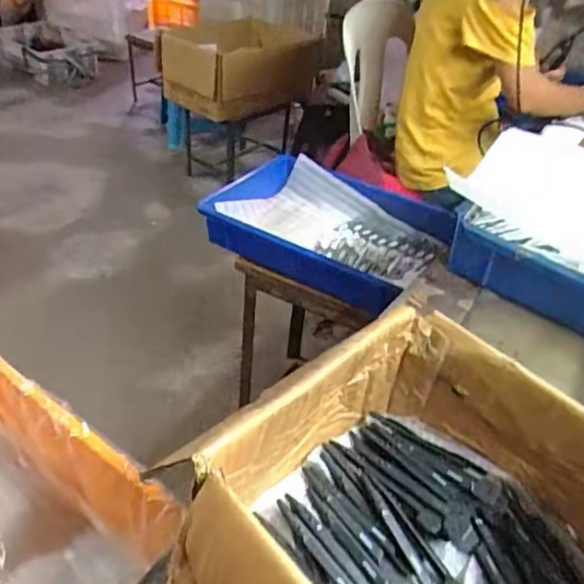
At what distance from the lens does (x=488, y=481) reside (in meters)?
0.422

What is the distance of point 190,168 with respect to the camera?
238.5 cm

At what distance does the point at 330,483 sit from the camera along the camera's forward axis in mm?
410

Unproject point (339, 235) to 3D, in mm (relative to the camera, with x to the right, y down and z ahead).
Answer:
(90, -107, 1063)

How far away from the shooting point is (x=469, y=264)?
0.697 metres

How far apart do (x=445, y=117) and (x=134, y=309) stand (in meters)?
1.044

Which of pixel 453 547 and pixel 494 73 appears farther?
pixel 494 73

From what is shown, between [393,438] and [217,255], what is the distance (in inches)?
50.47

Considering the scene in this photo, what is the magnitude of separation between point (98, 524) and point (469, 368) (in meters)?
0.526

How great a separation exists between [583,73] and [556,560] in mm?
1212

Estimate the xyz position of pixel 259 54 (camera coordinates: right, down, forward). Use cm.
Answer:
(-11.1, -80.9, 191.8)

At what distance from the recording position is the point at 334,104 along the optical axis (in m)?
2.448

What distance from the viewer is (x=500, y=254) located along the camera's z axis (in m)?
0.659

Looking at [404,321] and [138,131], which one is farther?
[138,131]

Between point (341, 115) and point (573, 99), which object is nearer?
point (573, 99)

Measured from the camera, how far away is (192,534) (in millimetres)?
299

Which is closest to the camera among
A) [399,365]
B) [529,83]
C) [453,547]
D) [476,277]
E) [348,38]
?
[453,547]

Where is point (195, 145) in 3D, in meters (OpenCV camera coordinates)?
(-0.435, -0.665, 2.545)

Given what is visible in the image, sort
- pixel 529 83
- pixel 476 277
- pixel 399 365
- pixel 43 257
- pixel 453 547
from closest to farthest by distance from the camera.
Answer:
pixel 453 547 < pixel 399 365 < pixel 476 277 < pixel 529 83 < pixel 43 257

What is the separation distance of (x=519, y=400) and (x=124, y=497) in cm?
43.0

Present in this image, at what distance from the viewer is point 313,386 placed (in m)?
0.350

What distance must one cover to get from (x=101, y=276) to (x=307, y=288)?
998 millimetres

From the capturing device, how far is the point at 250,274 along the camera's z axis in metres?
1.005
